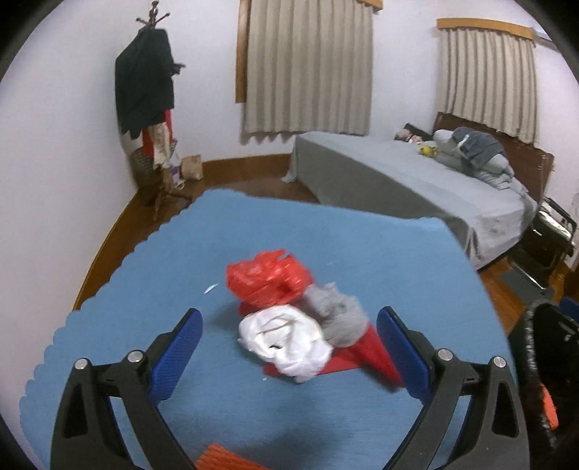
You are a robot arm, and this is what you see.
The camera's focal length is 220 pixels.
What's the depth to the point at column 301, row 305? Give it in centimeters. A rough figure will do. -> Around 21 cm.
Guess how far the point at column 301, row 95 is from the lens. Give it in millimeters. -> 1984 mm from the camera.
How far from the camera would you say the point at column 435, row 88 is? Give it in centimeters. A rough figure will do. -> 195 cm from the camera.
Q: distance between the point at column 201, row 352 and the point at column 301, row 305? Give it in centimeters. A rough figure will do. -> About 11 cm, straight-line.
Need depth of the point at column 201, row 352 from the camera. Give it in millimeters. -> That's 187 mm.
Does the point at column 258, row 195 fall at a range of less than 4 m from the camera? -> Yep
